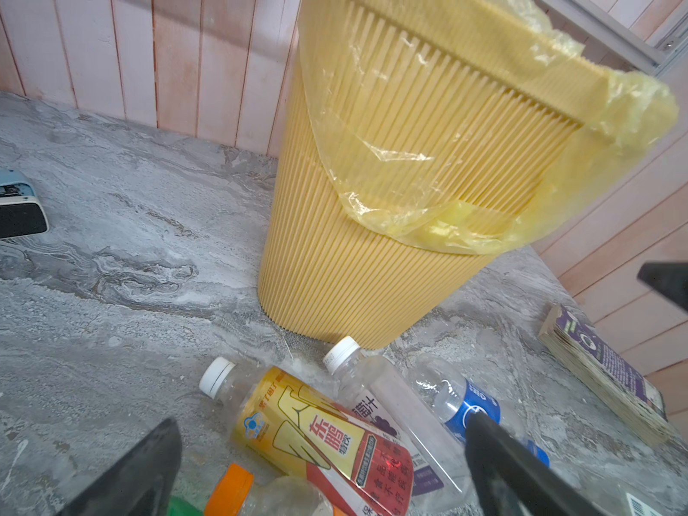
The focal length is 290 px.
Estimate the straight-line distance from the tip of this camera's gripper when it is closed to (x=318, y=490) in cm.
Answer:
13.4

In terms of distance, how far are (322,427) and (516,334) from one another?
42.3 cm

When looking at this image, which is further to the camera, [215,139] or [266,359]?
[215,139]

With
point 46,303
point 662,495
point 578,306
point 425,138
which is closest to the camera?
point 425,138

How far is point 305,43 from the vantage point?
179 millimetres

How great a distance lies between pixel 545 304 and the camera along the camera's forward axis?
61.3 centimetres

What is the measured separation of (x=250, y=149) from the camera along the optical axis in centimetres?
57.9

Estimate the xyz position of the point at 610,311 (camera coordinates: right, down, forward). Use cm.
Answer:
(58.5, 11.2, 67.8)

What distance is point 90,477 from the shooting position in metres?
0.19

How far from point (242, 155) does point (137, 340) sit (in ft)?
1.20

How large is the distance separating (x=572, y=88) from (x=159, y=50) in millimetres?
545

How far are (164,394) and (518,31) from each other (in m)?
0.33

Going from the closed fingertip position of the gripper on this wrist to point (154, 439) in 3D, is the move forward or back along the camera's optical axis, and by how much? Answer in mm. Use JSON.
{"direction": "back", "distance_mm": 17}

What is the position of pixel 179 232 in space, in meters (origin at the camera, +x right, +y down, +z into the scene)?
(-0.214, -0.031, 0.362)

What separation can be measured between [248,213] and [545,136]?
0.37 meters

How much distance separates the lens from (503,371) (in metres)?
0.44

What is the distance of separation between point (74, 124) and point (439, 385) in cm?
60.9

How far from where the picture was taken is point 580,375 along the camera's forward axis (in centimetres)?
49.7

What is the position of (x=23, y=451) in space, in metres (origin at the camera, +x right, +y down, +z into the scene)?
(-0.231, 0.130, 0.187)

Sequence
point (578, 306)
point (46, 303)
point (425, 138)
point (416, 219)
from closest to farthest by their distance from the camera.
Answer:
1. point (425, 138)
2. point (416, 219)
3. point (46, 303)
4. point (578, 306)

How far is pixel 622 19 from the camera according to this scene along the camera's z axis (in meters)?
0.59

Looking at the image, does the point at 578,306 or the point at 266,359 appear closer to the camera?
the point at 266,359

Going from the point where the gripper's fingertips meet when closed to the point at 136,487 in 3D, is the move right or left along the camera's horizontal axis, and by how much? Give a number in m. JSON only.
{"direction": "left", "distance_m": 0.043}

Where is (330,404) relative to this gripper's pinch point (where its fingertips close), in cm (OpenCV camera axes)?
(-0.4, 6.2, 14.7)

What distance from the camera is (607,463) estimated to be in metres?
0.41

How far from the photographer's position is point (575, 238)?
2.473ft
